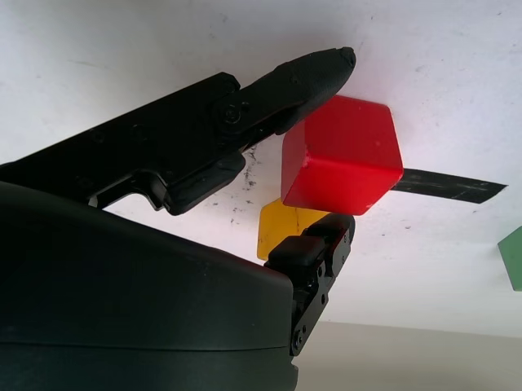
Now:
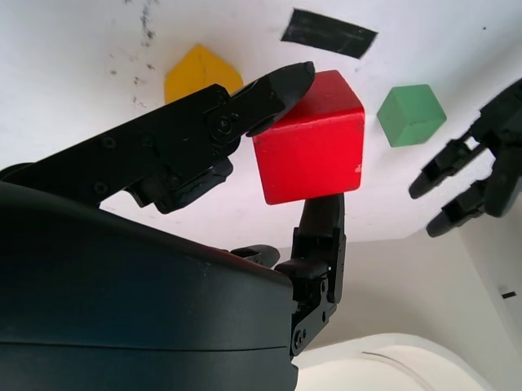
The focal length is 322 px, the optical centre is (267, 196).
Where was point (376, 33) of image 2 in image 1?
[505, 186]
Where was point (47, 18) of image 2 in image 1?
hidden
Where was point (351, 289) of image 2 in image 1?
[447, 377]
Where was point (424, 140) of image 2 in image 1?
out of view
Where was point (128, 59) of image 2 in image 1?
[229, 196]
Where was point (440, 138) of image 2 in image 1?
out of view
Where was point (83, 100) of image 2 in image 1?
[188, 218]
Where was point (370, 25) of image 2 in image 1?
[497, 180]
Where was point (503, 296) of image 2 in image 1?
out of view
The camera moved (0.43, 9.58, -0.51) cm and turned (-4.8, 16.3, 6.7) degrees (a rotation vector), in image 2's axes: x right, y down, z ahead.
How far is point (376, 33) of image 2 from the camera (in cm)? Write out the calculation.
In image 1: (505, 186)
Lens distortion: small
Without the rotation = (505, 186) rotated by (4.8, -16.3, -6.7) degrees = (383, 143)
Parallax in y = 143 − 33 = 110 px
Pixels from centre = 143 − 196 = -53 px
Depth = (focal length × move down − pixels from centre × move ahead) ÷ parallax = (322 × 9.58 − (-53) × (-0.51)) ÷ 110 = (3084.76 − 27.03) ÷ 110 = 3057.73 ÷ 110 = 27.8 cm
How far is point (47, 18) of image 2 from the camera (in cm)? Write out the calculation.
In image 1: hidden, so can't triangulate
Depth by eye ≈ 21.4 cm
